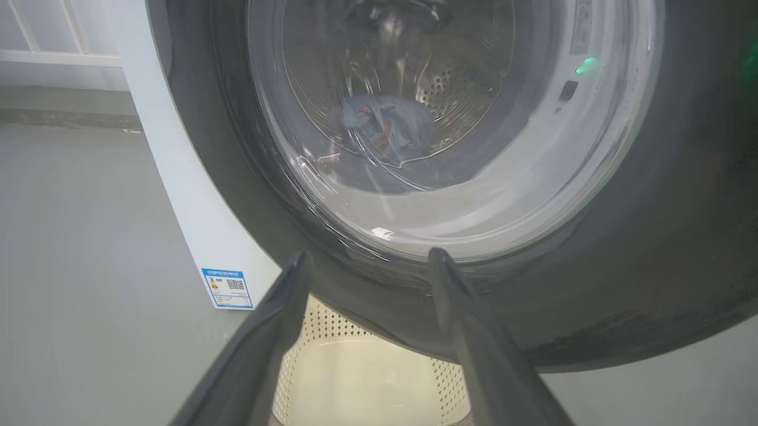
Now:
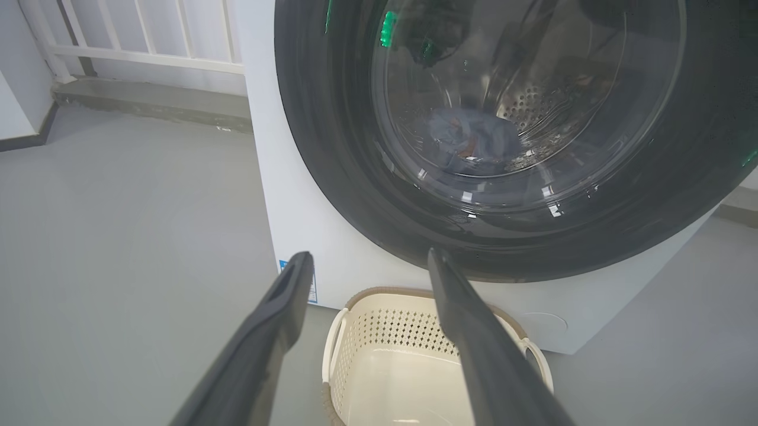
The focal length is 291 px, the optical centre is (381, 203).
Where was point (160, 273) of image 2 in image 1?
[69, 302]
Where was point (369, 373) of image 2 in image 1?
[315, 369]
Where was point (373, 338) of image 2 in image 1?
[316, 334]
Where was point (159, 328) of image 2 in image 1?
[75, 362]
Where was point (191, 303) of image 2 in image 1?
[110, 330]
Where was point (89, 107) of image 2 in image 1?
out of view
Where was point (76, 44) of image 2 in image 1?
out of view
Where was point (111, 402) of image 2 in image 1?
out of view
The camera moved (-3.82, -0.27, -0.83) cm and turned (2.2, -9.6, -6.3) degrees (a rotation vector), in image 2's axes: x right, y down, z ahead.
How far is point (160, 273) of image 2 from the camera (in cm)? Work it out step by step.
Match in image 1: (69, 302)
Lens distortion: too large to triangulate
Estimated depth ~ 58.6 cm
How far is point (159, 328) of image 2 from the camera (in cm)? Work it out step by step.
Match in image 1: (75, 362)
Lens distortion: too large to triangulate
Estimated depth ~ 49.5 cm
